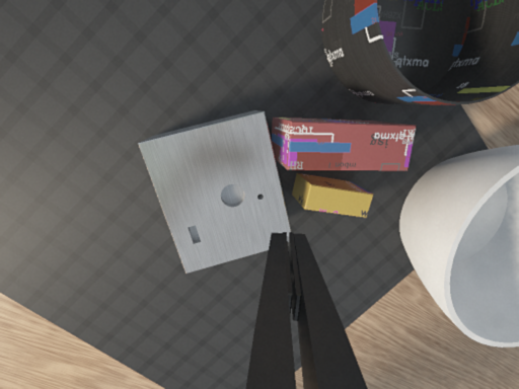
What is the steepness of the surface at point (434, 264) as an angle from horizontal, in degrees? 84
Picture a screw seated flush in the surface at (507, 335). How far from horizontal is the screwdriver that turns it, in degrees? 4
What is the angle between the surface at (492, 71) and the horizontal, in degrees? 90
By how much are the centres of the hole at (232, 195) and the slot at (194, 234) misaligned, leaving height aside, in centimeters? 4
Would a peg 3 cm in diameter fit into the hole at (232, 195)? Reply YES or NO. NO
